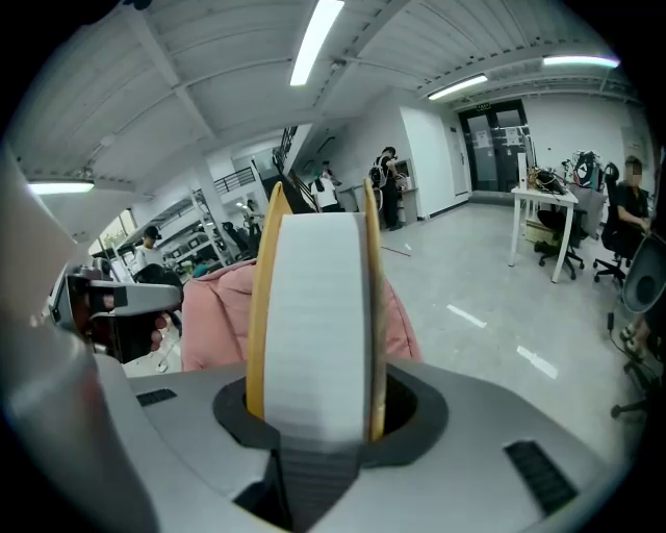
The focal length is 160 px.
What distance is the point at 218,204 from the camera at?
[A] 4.60 metres
[B] 0.56 metres
[C] 1.13 metres
[D] 2.28 metres
Answer: [D] 2.28 metres
Pick the nearer of the point at 204,173 and the point at 409,177.
[A] the point at 409,177
[B] the point at 204,173
Answer: [B] the point at 204,173
How much extra depth does the point at 429,259 have over the point at 447,343?
[A] 0.90 metres
[B] 0.53 metres
[C] 0.31 metres
Answer: [A] 0.90 metres
